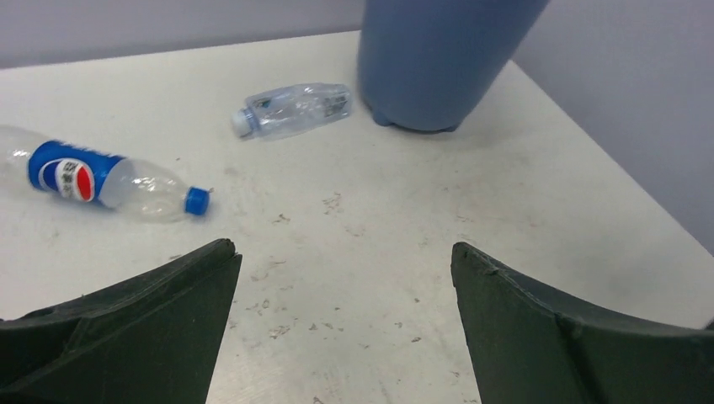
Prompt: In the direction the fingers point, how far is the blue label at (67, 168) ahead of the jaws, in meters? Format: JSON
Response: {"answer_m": 0.178}

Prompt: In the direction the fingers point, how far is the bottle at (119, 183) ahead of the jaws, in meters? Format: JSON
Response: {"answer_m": 0.175}

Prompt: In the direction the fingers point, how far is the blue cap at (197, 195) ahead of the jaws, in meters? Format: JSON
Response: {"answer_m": 0.180}

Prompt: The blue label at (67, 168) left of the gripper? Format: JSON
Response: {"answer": true}

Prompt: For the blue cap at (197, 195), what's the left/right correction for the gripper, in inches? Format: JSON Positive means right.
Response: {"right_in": -6.7}

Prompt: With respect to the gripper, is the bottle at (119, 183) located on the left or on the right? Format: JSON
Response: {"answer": "left"}

